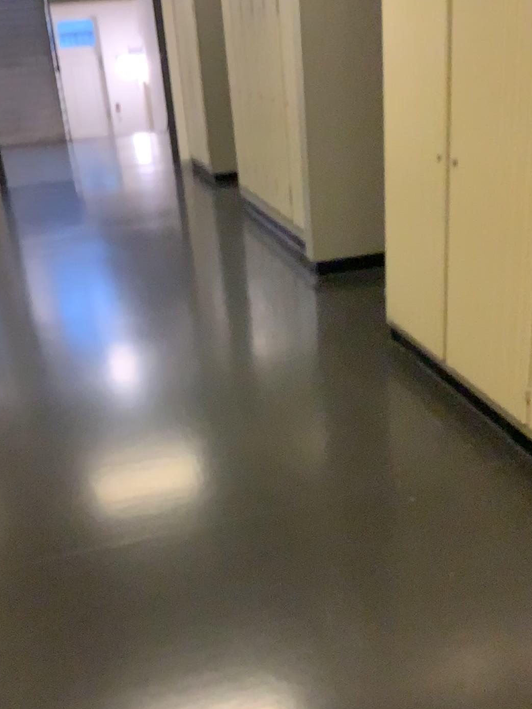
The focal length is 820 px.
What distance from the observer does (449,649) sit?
2.00 m

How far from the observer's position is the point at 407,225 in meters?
3.49

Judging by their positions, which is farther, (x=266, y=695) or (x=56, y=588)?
(x=56, y=588)

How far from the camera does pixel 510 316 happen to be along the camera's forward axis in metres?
2.76

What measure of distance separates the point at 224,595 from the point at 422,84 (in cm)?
204

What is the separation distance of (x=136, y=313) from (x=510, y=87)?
2.63 metres

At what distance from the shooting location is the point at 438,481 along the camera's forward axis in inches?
108

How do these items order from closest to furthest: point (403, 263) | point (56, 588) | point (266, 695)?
point (266, 695) → point (56, 588) → point (403, 263)

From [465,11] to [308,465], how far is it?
163cm

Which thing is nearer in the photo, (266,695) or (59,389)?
(266,695)

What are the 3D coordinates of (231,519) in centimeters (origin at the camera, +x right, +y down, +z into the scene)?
(-11, 53, 263)

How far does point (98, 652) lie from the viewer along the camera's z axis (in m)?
2.09

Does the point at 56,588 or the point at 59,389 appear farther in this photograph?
the point at 59,389

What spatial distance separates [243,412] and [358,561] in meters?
1.13

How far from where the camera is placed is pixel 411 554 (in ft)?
7.80

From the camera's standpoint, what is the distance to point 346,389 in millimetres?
3513

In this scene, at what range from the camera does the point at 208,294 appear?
483 centimetres

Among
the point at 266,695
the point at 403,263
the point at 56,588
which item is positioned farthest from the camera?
the point at 403,263

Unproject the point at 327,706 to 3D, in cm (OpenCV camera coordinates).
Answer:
(14, 82, 186)

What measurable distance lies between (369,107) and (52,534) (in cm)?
335

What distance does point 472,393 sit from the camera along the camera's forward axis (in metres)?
3.18

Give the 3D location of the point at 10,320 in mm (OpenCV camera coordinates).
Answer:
(-1451, -190, 4674)

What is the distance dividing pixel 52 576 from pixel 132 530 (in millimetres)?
299
